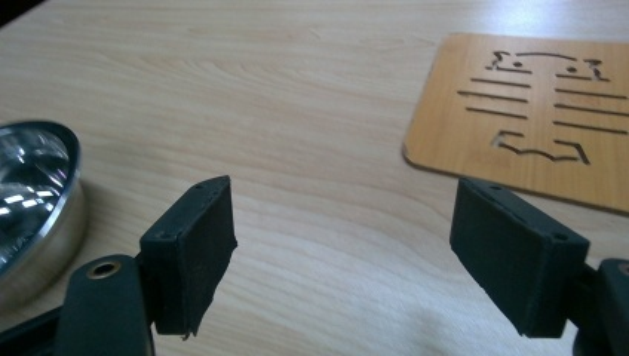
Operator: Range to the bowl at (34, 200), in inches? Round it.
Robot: 8 inches or so.
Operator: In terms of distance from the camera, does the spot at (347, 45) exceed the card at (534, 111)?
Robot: yes
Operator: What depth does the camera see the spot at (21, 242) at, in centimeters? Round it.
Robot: Roughly 20 centimeters from the viewpoint.
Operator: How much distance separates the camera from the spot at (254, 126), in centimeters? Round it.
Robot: Approximately 23 centimeters.
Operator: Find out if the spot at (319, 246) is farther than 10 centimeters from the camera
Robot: yes
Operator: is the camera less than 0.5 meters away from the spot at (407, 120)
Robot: yes
